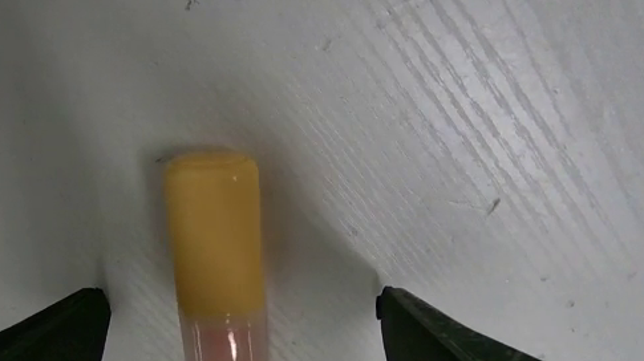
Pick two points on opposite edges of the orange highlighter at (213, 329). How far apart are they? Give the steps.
Actual size ≈ 2.4 cm
Edge pixels: (182, 332), (266, 326)
Apparent size = √((266 − 182)² + (332 − 326)²) = 84 px
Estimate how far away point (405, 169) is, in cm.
14.0
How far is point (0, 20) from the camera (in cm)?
12.3
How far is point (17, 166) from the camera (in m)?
0.14
